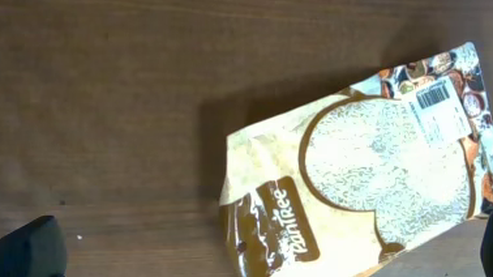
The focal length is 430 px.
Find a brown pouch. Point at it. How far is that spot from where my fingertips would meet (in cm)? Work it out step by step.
Where the fingertips would meet: at (272, 237), depth ≈ 9.5 cm
Brown pouch: at (367, 170), depth ≈ 32.8 cm
Ahead = object depth − fingertip depth = 32.8 − 9.5 = 23.3 cm
Right of the fingertips ≈ 7.1 cm
Down from the fingertips ≈ 3.1 cm
Distance = √(ahead² + right² + down²) = √(23.3² + 7.1² + 3.1²) = 24.6 cm
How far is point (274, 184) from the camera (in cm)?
31.0
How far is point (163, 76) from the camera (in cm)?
31.5
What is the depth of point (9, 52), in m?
0.297
